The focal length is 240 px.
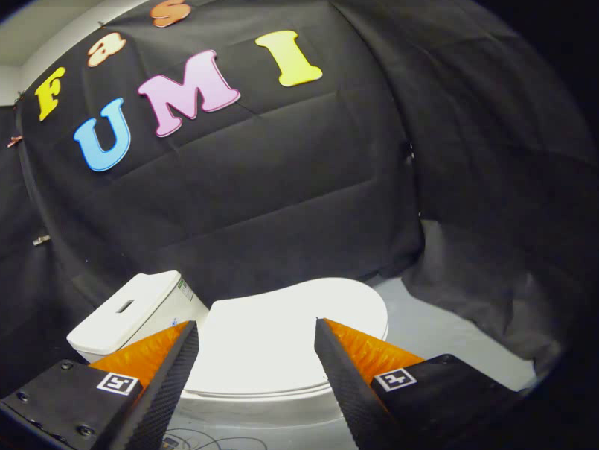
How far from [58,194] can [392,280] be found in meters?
2.026

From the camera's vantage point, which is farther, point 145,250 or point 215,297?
point 215,297

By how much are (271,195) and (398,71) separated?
740 mm

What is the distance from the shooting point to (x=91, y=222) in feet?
2.776

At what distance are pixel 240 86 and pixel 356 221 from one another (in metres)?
0.786

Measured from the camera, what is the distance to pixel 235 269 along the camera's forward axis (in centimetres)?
104.3

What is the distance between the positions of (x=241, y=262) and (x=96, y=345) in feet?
2.491

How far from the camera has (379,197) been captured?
0.985m

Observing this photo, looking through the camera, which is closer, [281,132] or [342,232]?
[281,132]

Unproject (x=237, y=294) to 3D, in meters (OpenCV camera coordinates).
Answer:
(-0.292, 0.395, 1.104)

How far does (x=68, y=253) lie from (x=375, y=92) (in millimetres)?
1802

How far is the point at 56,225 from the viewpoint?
2.629ft

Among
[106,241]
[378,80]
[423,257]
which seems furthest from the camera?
[423,257]

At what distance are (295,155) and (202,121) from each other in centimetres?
39.5

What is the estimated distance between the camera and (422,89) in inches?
22.41

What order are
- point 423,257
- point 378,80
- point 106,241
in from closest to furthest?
point 378,80 < point 106,241 < point 423,257

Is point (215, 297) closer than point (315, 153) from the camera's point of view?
No

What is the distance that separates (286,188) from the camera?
92.6 cm

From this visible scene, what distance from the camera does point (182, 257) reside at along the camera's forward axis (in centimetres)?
98.8

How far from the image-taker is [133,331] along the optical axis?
1.222 feet

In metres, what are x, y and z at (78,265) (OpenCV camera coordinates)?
(-1.229, 0.285, 0.899)

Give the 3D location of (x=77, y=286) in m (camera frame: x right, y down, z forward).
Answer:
(-1.235, 0.429, 0.873)

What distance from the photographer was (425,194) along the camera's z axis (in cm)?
91.8
